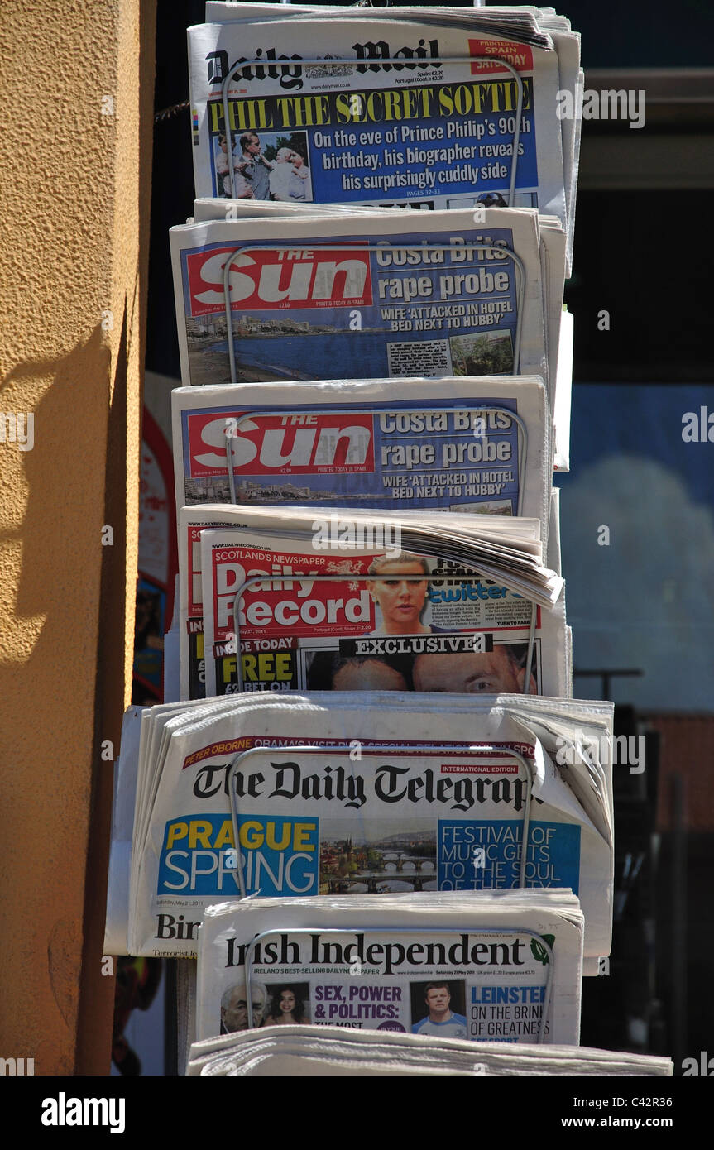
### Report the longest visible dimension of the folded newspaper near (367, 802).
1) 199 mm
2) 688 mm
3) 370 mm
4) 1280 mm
3) 370 mm

